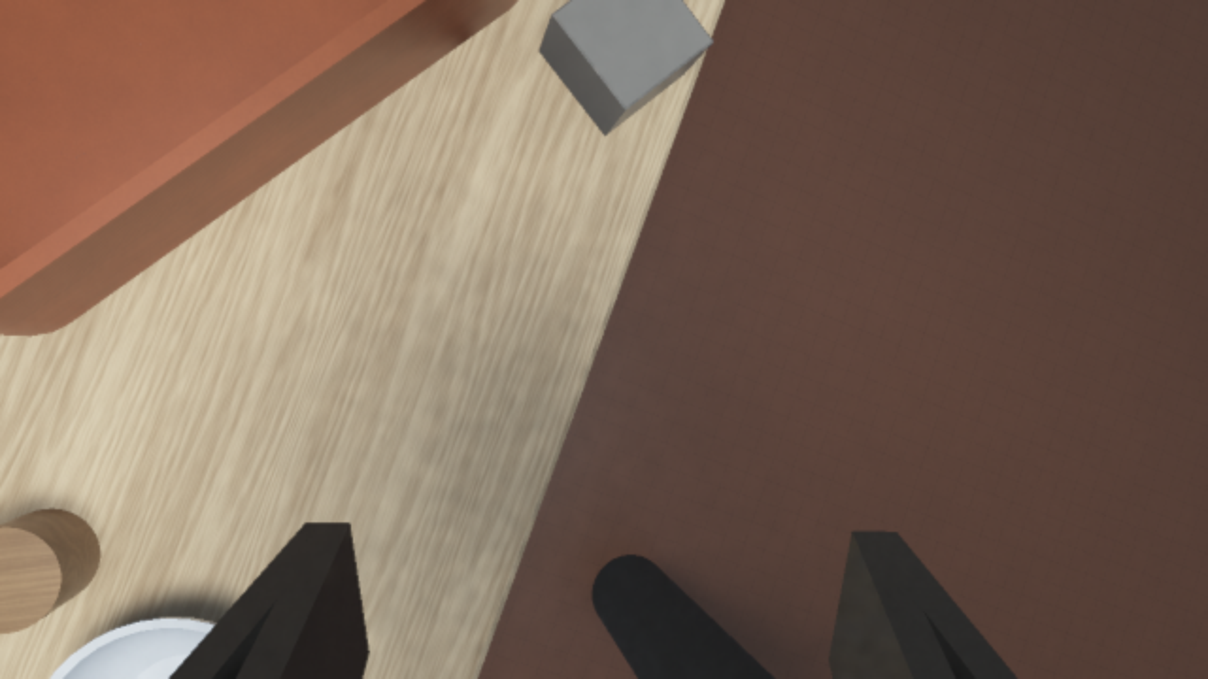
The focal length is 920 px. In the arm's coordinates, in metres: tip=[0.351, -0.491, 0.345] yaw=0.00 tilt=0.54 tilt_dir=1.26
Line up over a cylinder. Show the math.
Cylinder: pixel (44, 564)
Spot straight below the gripper: (478, 418)
Gap right in the picture ≈ -0.136 m
Gap up in the picture ≈ -0.043 m
Picture right, in the arm's axes = (cos(yaw), sin(yaw)) = (cos(0.00), sin(0.00)) = (1.000, 0.000)
Picture up, in the arm's axes = (-sin(yaw), cos(yaw)) = (0.000, 1.000)
Move = gap right * picture right + gap up * picture up = -0.136 * (1.000, 0.000) + (-0.043) * (0.000, 1.000) = (-0.136, -0.043) m
Goal = tip + move = (0.351, -0.491) + (-0.136, -0.043) = (0.215, -0.534) m
Distance to move = sqrt((-0.136)^2 + (-0.043)^2) = 0.143 m
Lined up before the move (within 0.02 m)? 0.143 >= 0.02, so no
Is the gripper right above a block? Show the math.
Block: pixel (621, 53)
Spot straight below the gripper: (478, 418)
Gap right in the picture ≈ 0.045 m
Gap up in the picture ≈ 0.129 m
Picture right, in the arm's axes = (cos(yaw), sin(yaw)) = (cos(0.00), sin(0.00)) = (1.000, 0.000)
Picture up, in the arm's axes = (-sin(yaw), cos(yaw)) = (0.000, 1.000)
Move = gap right * picture right + gap up * picture up = 0.045 * (1.000, 0.000) + 0.129 * (0.000, 1.000) = (0.045, 0.129) m
Goal = tip + move = (0.351, -0.491) + (0.045, 0.129) = (0.396, -0.362) m
Distance to move = sqrt(0.045^2 + 0.129^2) = 0.137 m
Lined up (within 0.02 m)? 0.137 >= 0.02, so no
